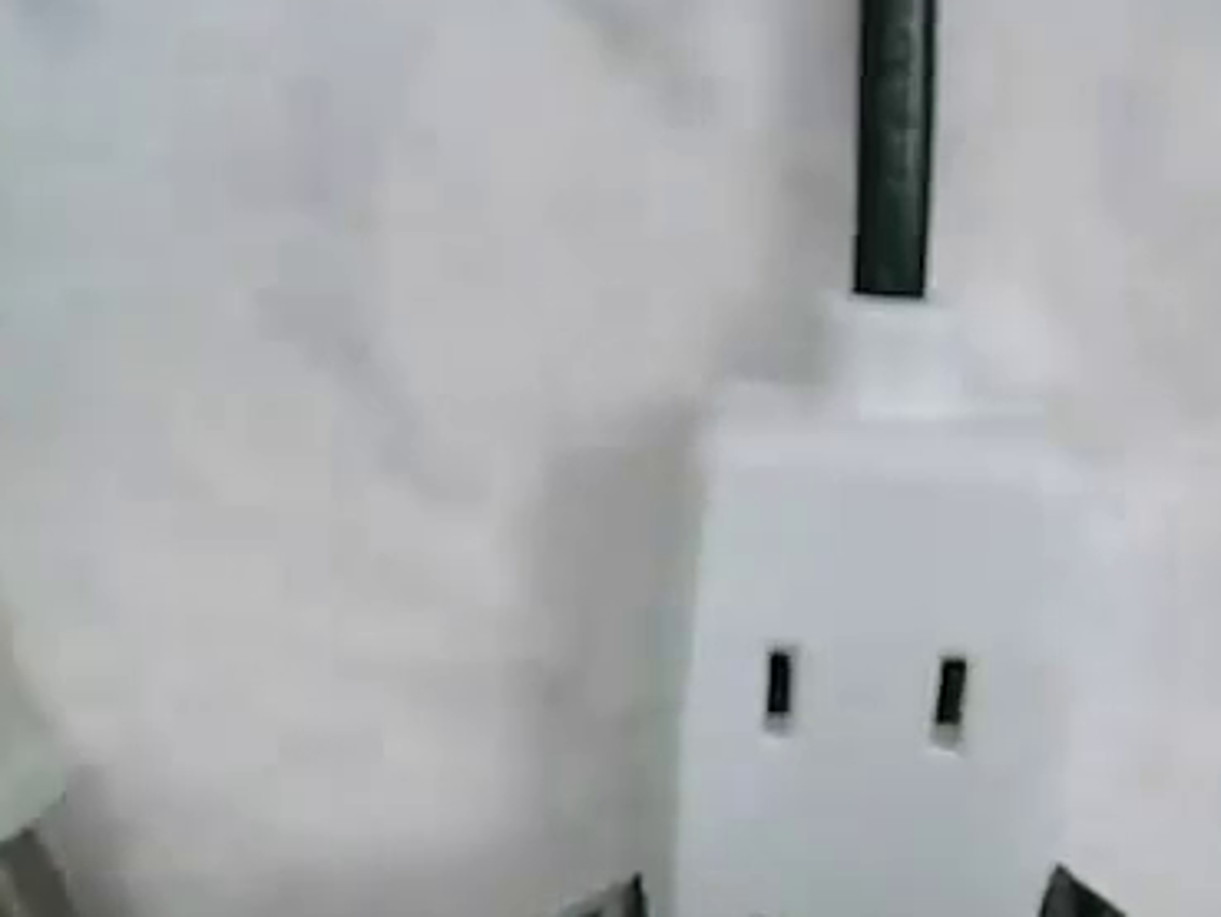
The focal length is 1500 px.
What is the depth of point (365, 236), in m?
0.10
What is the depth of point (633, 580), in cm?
10.8
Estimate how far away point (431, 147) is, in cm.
9.4
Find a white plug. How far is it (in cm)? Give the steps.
Position in the image: (868, 749)
Edges: (682, 658), (1065, 690)
Size in pixels = √((1065 − 682)² + (690 − 658)²) = 384 px
Physical size ≈ 2.8 cm
Depth = focal length × physical size / size in pixels = 1500 × 2.8 / 384 = 10.9 cm
